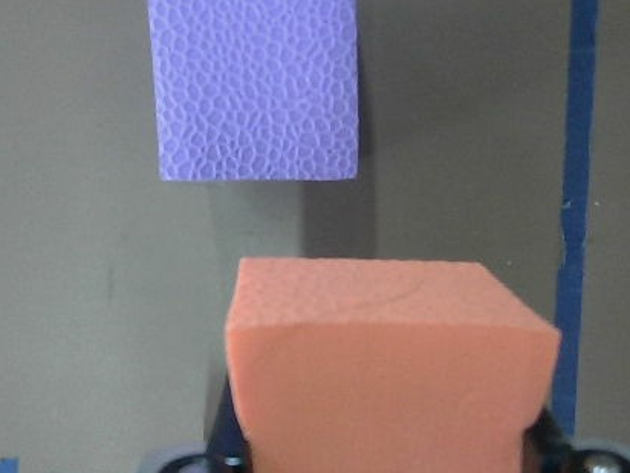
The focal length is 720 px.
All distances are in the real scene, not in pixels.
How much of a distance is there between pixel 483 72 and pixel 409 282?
0.143 m

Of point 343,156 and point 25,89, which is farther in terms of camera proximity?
point 25,89

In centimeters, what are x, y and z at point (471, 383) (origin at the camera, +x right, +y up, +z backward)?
(2.7, -2.6, -12.5)

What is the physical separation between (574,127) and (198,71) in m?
0.146

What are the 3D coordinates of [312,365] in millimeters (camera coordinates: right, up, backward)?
(0, -22, -123)

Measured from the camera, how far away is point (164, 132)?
0.210m

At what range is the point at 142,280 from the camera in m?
0.286

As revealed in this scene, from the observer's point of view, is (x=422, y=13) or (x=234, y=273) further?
(x=234, y=273)

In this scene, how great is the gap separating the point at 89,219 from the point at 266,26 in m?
0.121

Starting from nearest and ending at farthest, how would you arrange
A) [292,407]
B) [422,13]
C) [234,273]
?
[292,407] → [422,13] → [234,273]

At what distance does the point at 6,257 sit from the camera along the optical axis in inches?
11.26

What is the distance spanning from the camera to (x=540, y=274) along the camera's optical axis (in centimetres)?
28.1

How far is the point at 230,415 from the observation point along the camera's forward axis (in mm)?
130

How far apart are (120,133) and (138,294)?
0.209ft

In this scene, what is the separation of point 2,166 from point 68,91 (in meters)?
0.040

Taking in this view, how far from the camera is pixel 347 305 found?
0.133m

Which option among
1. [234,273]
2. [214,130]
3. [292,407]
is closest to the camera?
[292,407]

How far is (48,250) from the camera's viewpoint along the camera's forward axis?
0.935 ft

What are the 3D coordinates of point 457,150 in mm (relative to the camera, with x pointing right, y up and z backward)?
(55, 33, -272)

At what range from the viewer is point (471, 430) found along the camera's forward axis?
12.6cm

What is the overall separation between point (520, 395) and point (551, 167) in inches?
6.52

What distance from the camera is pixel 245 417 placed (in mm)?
125
